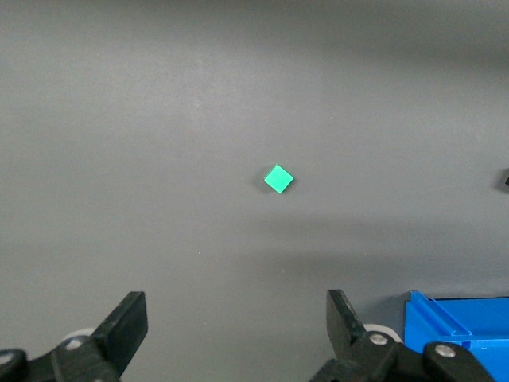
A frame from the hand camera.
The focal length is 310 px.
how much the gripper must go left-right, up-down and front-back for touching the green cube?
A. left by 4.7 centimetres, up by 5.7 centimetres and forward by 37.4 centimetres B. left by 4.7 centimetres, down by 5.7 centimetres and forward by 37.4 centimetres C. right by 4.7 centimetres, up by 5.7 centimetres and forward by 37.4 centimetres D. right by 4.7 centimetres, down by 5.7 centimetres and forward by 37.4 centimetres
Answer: C. right by 4.7 centimetres, up by 5.7 centimetres and forward by 37.4 centimetres
